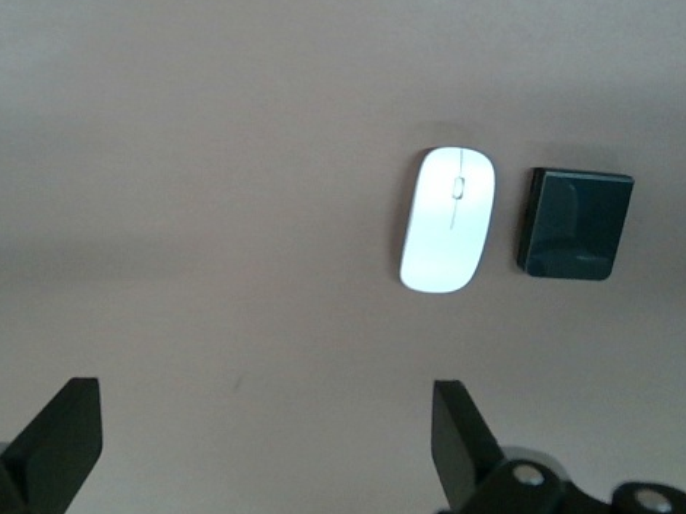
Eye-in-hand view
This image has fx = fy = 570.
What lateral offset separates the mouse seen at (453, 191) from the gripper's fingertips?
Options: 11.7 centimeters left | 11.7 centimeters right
11.7 centimeters right

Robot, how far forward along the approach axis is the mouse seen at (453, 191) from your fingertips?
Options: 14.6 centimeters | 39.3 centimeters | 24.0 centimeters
24.0 centimeters

